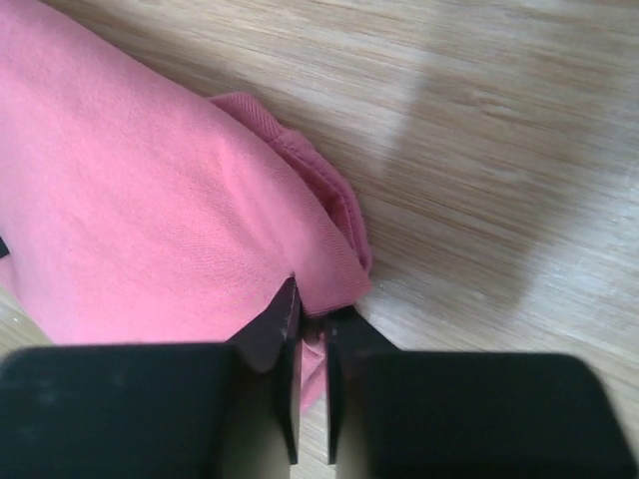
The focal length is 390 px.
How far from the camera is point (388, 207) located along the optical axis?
0.13 meters

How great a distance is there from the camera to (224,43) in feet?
0.42

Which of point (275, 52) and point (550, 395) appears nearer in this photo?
point (550, 395)

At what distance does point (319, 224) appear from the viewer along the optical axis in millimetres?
124

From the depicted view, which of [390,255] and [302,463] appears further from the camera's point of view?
[302,463]

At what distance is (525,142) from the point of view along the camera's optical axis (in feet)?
0.33

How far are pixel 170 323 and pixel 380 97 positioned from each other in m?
0.15

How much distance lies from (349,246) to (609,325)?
8.0 cm

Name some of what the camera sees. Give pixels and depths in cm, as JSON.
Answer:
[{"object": "shirt", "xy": [141, 200], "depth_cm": 16.6}]

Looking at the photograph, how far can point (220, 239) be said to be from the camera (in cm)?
15.4

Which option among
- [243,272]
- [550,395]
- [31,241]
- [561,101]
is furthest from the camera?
[31,241]

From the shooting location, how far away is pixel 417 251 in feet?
0.43

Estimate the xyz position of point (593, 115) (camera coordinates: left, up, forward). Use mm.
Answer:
(-65, 30, 92)

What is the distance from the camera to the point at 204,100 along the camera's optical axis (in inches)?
5.34

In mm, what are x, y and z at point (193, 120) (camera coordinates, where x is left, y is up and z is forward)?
(44, 41, 134)

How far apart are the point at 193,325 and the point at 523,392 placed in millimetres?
178

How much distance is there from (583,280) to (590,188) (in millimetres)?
28

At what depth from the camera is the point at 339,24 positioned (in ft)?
0.36
